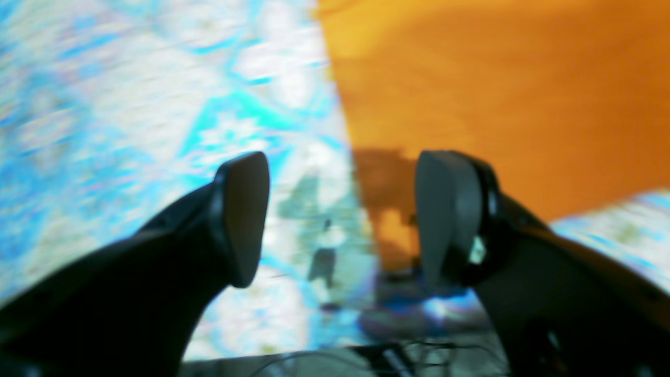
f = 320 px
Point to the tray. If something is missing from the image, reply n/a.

n/a

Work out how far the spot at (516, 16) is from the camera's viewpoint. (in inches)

From the lens, the spot at (516, 16) is about 8.0 in away.

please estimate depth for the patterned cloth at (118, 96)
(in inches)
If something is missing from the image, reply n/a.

Looking through the camera, the patterned cloth at (118, 96) is about 11.6 in away.

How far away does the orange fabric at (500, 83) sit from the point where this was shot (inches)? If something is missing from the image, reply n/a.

From where the picture was taken, the orange fabric at (500, 83) is about 8.0 in away.

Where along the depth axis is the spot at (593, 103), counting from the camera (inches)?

The distance from the camera to the spot at (593, 103) comes out to 7.2 in.

